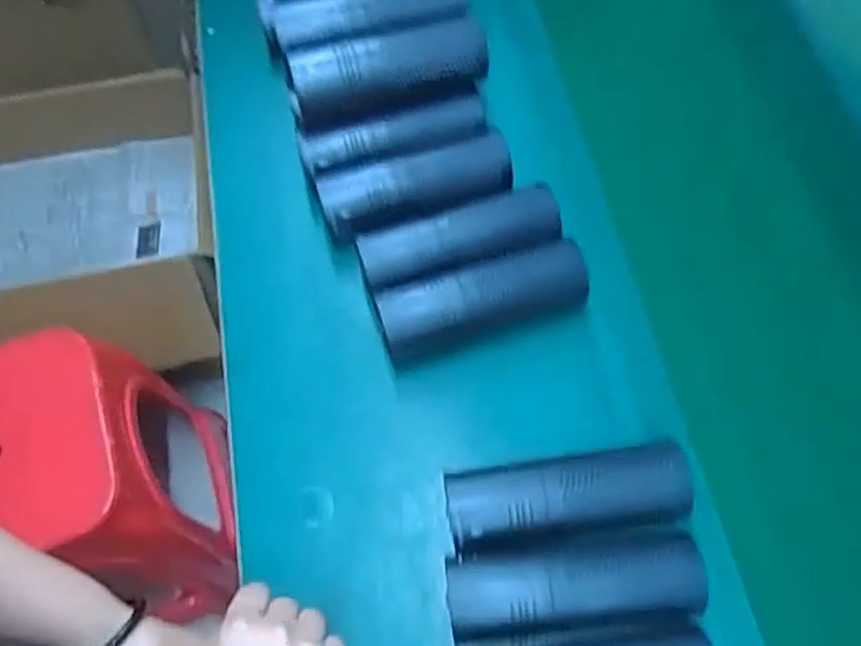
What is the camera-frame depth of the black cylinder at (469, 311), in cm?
57.9
